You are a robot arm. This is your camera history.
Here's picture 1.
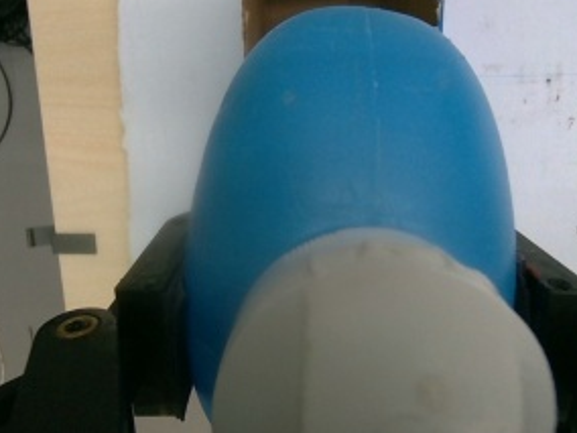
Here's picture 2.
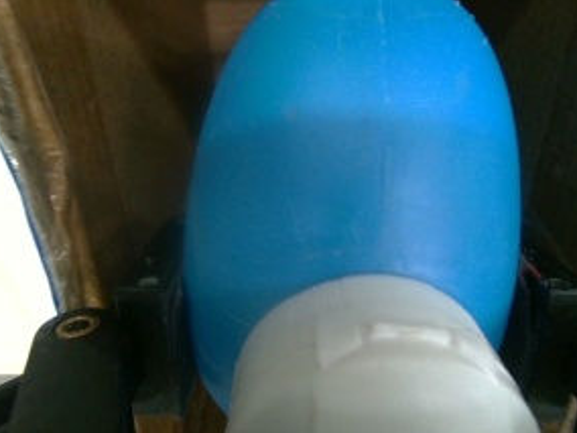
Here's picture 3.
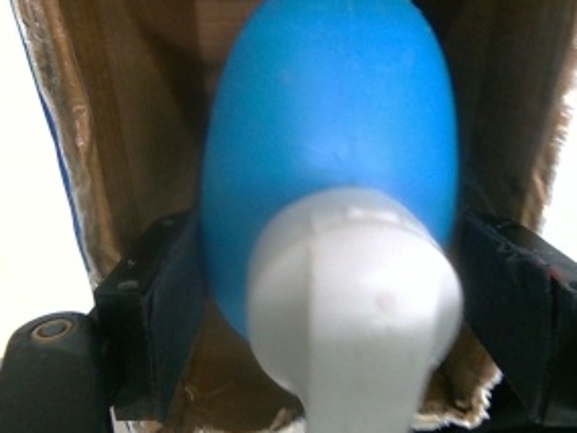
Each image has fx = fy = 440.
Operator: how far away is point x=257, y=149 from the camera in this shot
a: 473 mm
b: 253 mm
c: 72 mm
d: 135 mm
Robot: c
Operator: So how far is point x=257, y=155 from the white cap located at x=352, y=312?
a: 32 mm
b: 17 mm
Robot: a
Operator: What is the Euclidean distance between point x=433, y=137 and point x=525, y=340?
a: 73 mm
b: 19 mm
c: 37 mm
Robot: c
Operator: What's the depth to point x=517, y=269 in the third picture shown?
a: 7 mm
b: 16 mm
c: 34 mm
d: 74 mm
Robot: d
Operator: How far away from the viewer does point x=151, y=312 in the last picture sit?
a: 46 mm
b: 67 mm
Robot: b
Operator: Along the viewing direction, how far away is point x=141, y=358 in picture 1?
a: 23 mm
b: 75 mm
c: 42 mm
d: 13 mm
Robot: b
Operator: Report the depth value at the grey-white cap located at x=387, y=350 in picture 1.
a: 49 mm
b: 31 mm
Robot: a
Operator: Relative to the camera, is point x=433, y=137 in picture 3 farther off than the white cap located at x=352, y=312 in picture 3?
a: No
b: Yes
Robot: b
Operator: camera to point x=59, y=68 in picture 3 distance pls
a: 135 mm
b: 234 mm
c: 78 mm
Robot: c
